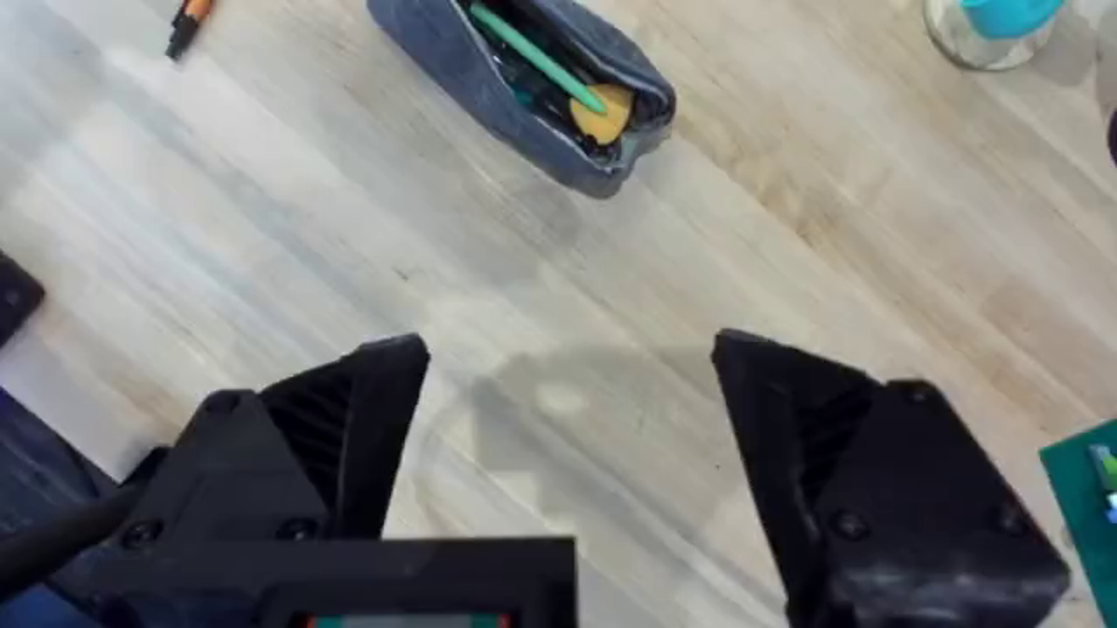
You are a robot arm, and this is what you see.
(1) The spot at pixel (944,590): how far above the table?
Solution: 38.4cm
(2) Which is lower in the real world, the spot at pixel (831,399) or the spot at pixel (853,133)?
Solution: the spot at pixel (853,133)
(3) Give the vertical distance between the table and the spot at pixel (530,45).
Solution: 4.2cm
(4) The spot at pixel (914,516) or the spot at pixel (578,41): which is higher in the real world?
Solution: the spot at pixel (914,516)
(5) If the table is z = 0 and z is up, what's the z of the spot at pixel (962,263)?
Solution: 0.0cm
